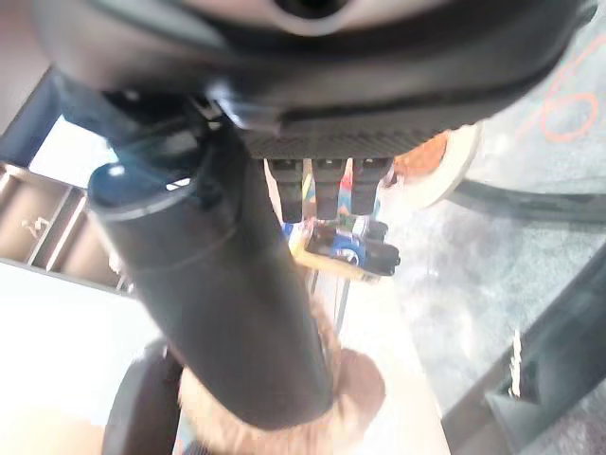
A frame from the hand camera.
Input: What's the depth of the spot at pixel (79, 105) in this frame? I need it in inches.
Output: 1.9 in
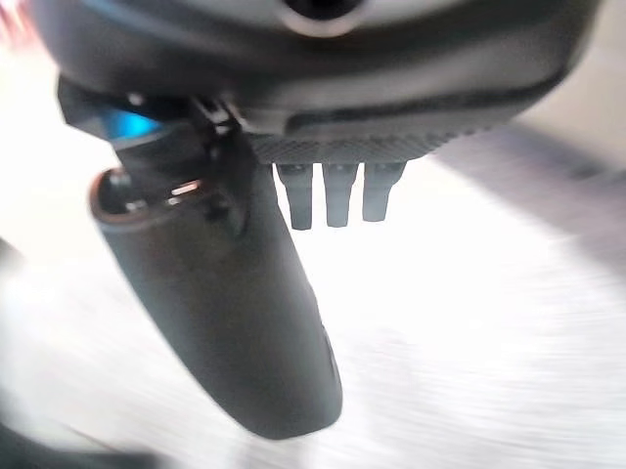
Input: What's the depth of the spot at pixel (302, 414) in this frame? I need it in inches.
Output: 3.4 in
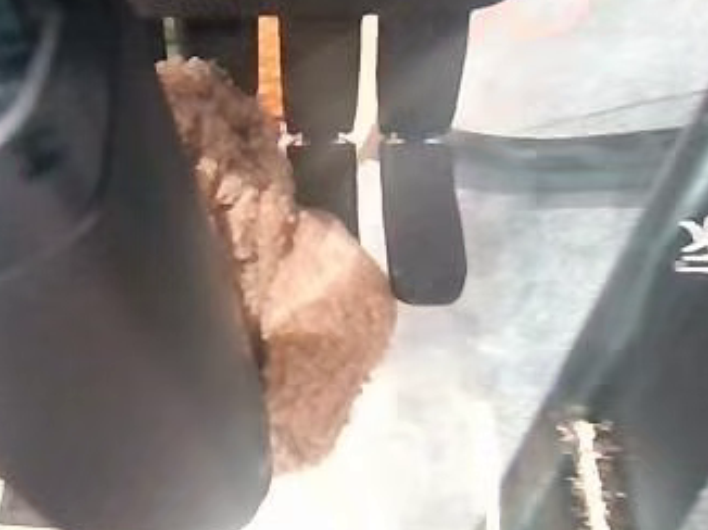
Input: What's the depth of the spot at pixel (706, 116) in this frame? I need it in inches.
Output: 10.5 in
